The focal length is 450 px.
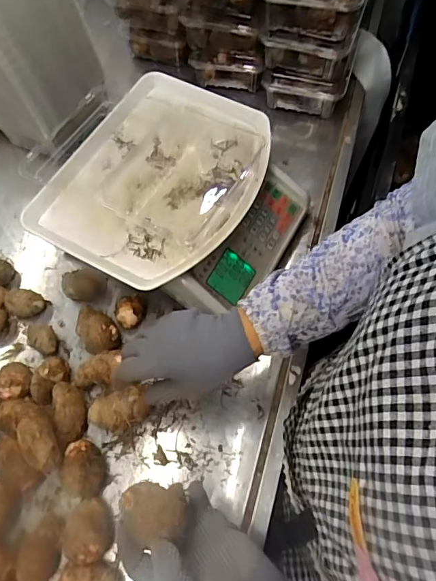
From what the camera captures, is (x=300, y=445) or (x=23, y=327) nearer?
(x=300, y=445)

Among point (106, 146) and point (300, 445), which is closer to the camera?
point (300, 445)

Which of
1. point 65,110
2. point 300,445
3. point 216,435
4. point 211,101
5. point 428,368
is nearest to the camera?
point 428,368

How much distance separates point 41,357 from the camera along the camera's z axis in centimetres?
60.0

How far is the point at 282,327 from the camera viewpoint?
16.92 inches

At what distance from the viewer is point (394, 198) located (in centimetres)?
42.8

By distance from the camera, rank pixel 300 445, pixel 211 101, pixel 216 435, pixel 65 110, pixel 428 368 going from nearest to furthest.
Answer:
pixel 428 368 → pixel 300 445 → pixel 216 435 → pixel 211 101 → pixel 65 110

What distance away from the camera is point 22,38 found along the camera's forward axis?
0.594 meters

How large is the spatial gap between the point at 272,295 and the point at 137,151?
288 mm

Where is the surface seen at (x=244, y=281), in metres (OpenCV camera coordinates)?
(0.034, -0.012, 0.593)

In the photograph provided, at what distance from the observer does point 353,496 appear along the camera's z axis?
0.283m

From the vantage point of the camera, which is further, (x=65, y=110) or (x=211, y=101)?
(x=65, y=110)

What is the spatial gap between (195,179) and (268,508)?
0.396 m

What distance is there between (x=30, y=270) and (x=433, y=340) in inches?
22.67

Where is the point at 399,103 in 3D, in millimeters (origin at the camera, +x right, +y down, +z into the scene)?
(262, -270, 649)

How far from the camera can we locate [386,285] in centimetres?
31.2

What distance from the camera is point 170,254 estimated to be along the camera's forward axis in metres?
0.522

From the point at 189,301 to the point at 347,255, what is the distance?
216 millimetres

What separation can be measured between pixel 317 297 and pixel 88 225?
29.0 cm

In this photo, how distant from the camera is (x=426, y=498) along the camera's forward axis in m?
0.230

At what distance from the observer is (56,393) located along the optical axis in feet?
1.763

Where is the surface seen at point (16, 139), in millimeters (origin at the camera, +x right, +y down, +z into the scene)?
(-334, -250, 743)

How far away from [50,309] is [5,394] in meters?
0.134
